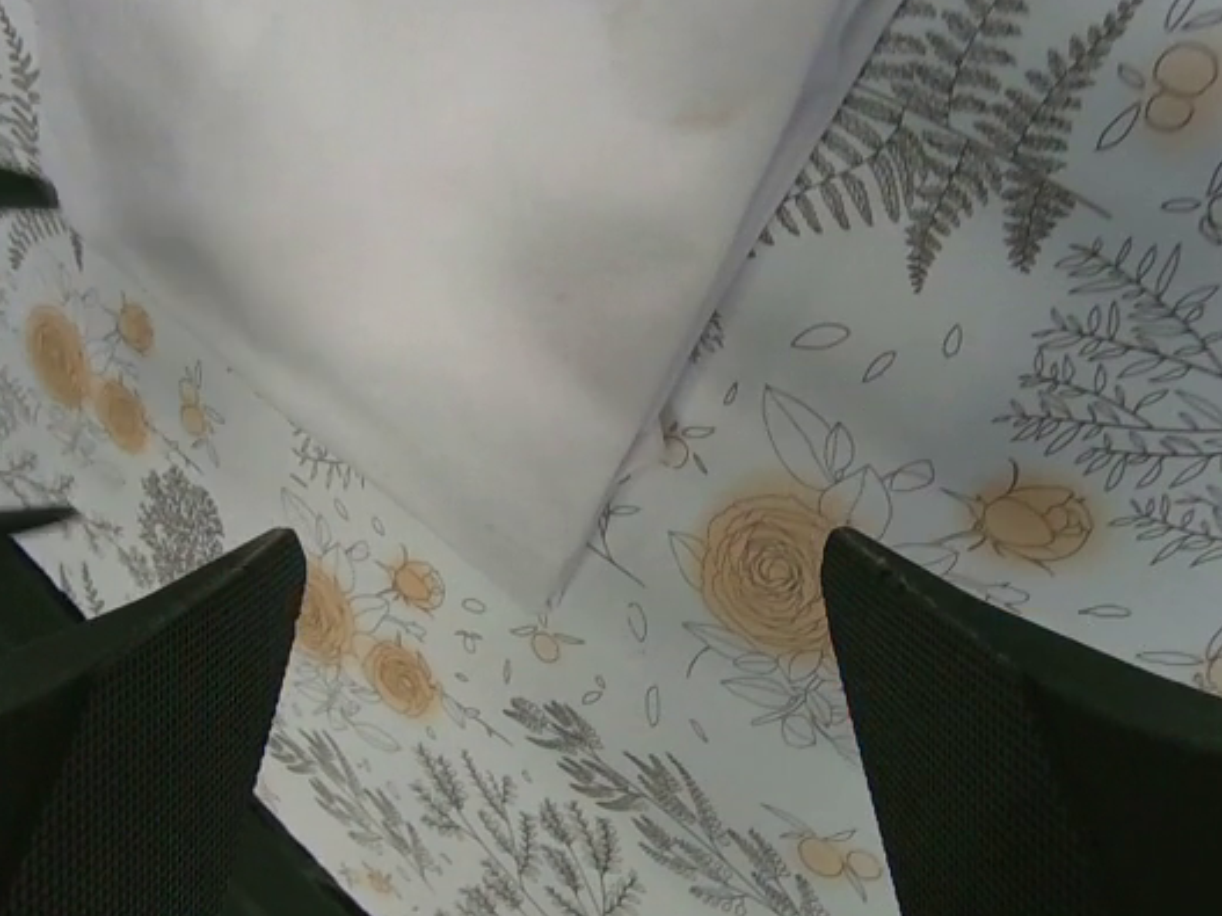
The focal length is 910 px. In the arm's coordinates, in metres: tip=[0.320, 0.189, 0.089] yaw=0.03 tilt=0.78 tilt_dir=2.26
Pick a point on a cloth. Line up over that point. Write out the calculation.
Cloth: at (457, 195)
Spot straight below the gripper: (729, 440)
Gap right in the picture ~ -0.054 m
Gap up in the picture ~ 0.054 m
Picture right, in the arm's axes = (cos(yaw), sin(yaw)) = (cos(0.03), sin(0.03)) = (1.000, 0.030)
Picture up, in the arm's axes = (-sin(yaw), cos(yaw)) = (-0.030, 1.000)
Move = gap right * picture right + gap up * picture up = -0.054 * (1.000, 0.030) + 0.054 * (-0.030, 1.000) = (-0.056, 0.052) m
Goal = tip + move = (0.320, 0.189) + (-0.056, 0.052) = (0.264, 0.241) m
Distance to move = sqrt((-0.056)**2 + 0.052**2) = 0.076 m
Lined up already (within 0.02 m)? 0.076 >= 0.02, so no
